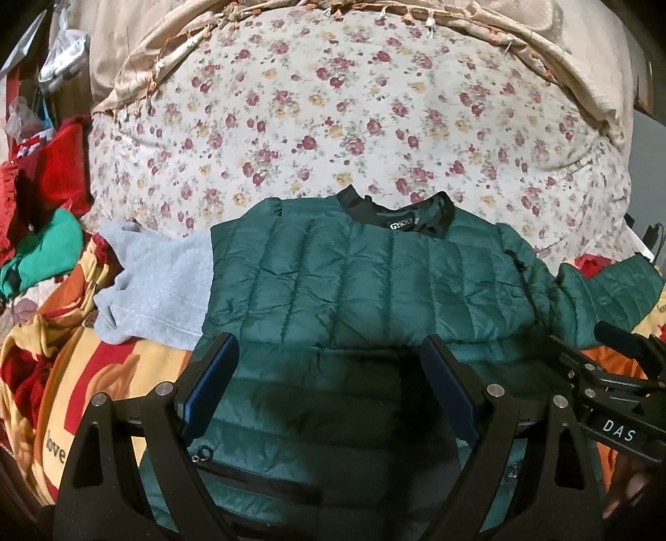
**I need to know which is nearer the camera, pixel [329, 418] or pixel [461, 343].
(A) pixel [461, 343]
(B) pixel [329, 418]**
(B)

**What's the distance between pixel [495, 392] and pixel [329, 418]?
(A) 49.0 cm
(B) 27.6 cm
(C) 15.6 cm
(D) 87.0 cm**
(C)

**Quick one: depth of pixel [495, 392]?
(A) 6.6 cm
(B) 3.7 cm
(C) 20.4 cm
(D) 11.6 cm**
(A)

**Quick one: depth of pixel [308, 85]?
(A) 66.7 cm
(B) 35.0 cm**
(B)

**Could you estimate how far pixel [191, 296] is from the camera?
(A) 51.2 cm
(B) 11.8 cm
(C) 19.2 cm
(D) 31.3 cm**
(D)

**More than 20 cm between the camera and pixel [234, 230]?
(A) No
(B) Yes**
(B)

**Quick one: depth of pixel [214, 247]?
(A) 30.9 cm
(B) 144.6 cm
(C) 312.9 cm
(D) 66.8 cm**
(A)

